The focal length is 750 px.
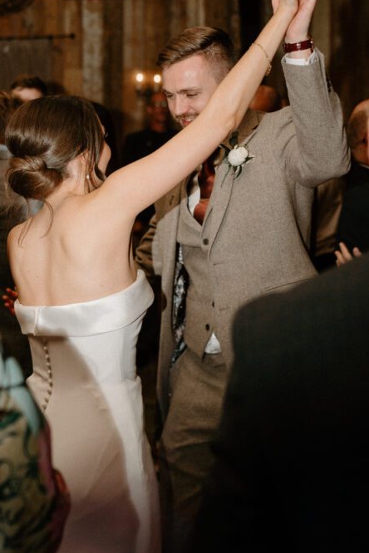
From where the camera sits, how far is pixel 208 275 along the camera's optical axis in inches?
83.9

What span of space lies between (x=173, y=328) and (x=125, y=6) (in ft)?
22.1

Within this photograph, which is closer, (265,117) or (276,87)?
(265,117)

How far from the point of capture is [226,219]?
2.05m

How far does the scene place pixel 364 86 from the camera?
7.72 m

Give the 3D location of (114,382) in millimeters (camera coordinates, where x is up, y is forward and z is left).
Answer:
(-268, 1914, 178)

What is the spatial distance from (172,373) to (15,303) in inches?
20.1

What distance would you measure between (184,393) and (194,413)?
6cm

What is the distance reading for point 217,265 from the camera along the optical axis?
2034 millimetres

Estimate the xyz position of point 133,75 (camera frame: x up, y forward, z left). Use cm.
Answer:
(220, 812, 56)

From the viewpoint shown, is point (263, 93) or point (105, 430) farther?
point (263, 93)

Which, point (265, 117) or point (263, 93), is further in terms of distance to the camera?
point (263, 93)

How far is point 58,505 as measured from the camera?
1.08 meters

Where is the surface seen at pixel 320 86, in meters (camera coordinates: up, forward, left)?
(0.46, 1.83, -0.33)

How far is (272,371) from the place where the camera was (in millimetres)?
873

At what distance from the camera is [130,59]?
8.15 metres

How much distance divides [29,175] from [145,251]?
0.63 m

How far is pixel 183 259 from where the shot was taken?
7.22 ft

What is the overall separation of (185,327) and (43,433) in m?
1.17

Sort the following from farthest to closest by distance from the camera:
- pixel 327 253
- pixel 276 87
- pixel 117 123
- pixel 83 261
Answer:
pixel 117 123, pixel 276 87, pixel 327 253, pixel 83 261

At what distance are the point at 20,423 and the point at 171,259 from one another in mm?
1224

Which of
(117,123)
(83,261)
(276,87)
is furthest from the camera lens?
(117,123)

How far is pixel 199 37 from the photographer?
2.18 meters
